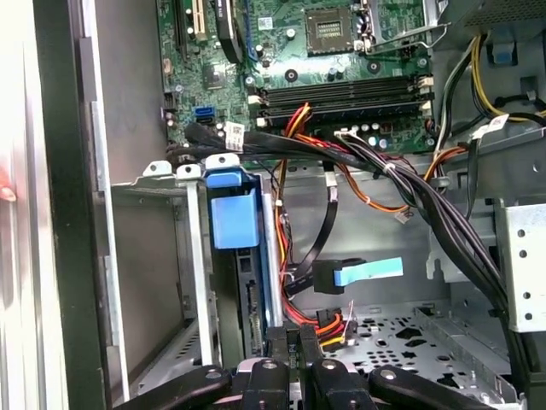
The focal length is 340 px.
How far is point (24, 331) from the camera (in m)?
0.34
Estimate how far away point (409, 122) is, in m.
0.30
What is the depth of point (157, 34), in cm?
31.6
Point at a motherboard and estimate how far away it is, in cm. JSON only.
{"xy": [251, 46], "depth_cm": 30.1}
